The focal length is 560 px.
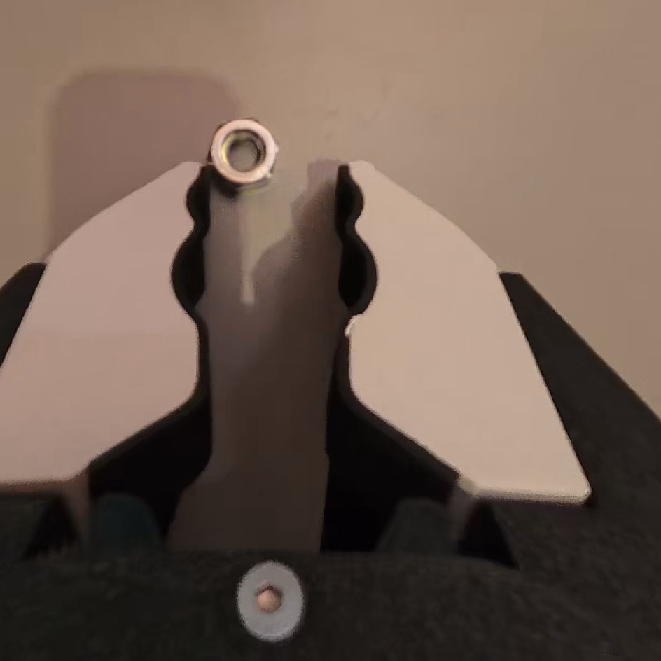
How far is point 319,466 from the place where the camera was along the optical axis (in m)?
0.152

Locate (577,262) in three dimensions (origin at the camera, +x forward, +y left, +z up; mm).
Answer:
(162, -67, 21)

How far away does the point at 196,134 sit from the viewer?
13.8 centimetres

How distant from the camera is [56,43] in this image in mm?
129

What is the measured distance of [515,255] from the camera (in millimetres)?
159

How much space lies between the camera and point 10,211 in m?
0.131

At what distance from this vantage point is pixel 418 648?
2.13 inches

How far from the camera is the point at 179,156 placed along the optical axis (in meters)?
0.138

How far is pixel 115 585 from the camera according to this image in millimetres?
54

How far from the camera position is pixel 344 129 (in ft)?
0.480
